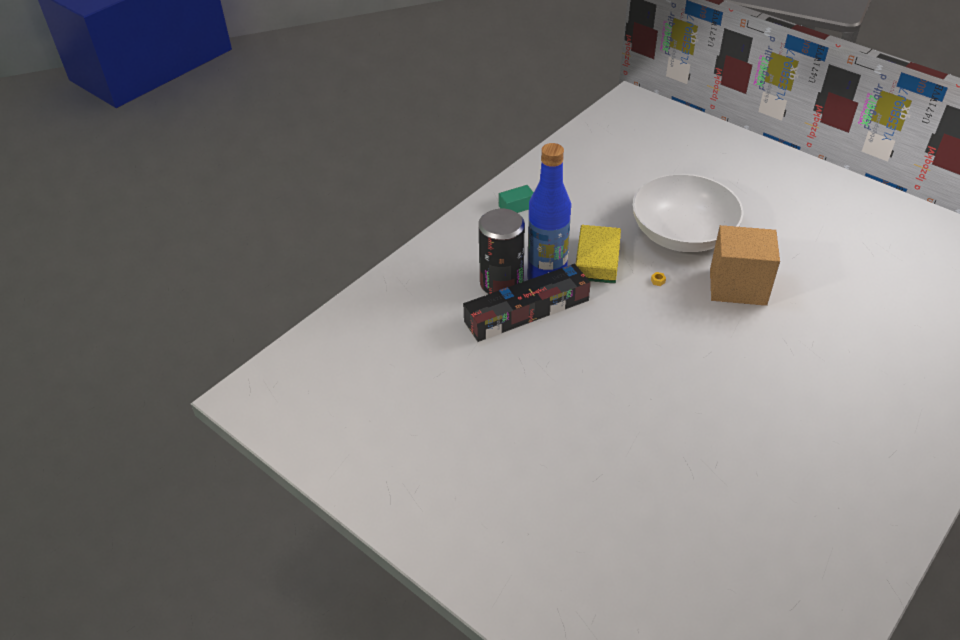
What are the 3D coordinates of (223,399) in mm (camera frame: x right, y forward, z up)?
(-346, 1223, -107)

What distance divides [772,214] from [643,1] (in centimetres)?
46.7

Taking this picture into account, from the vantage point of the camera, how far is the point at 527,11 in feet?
12.41

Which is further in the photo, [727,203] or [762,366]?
[727,203]

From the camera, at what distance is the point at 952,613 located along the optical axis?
191.5 centimetres

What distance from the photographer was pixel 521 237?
4.199ft

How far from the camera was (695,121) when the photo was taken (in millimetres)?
1659

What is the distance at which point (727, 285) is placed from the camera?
4.295 ft

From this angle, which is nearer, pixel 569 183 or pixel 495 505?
pixel 495 505

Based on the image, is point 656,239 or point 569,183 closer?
point 656,239

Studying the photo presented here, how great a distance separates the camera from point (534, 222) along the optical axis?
128.0cm

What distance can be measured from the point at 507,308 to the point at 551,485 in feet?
0.91

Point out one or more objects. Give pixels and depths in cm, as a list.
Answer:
- sponge [598, 253]: 136.7 cm
- bottle [549, 216]: 126.0 cm

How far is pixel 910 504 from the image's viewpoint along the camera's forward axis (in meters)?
1.09

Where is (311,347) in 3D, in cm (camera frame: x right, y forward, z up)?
(-23.9, 128.6, -3.9)

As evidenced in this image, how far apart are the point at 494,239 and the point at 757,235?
38.0cm

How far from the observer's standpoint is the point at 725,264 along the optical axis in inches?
50.46

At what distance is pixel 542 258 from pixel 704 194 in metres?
0.33
